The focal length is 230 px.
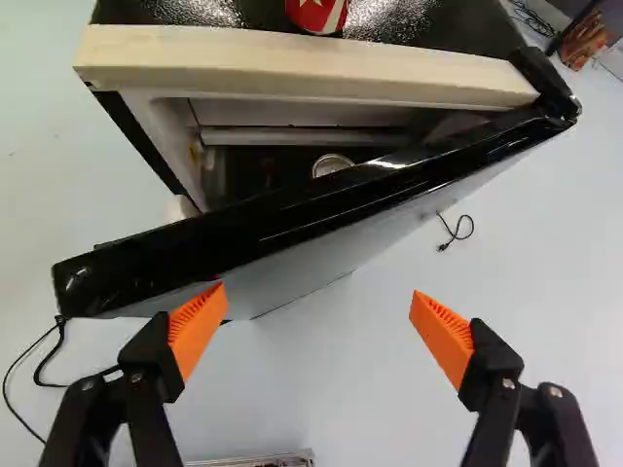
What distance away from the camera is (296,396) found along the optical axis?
2.677ft

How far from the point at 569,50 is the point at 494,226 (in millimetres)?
2175

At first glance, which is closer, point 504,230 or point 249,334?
point 249,334

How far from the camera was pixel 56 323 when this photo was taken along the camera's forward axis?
715 millimetres

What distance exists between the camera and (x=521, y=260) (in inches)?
46.72

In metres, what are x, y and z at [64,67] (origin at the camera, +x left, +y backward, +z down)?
(1.194, -1.023, -0.828)

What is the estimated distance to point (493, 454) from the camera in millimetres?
77

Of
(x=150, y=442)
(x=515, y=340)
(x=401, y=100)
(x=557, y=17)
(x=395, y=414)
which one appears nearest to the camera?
(x=150, y=442)

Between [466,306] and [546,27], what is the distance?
3.089 meters

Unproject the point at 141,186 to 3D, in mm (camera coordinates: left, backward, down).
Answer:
(698, -904, -227)

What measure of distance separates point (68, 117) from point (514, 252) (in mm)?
2163

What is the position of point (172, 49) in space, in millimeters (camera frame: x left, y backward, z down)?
(123, -190, -163)

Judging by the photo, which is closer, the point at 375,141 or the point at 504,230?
the point at 375,141

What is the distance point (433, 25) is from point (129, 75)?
0.323m

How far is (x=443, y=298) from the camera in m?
1.051

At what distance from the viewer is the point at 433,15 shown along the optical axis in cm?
27.4

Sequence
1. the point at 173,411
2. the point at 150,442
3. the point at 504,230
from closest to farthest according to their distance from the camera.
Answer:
the point at 150,442 < the point at 173,411 < the point at 504,230

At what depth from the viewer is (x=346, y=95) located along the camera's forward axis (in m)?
0.229

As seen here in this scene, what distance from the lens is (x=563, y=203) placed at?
1375mm

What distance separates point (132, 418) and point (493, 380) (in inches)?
6.09

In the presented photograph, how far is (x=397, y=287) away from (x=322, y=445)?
644 millimetres

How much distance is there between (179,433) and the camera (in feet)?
2.372

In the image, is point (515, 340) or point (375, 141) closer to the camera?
point (375, 141)
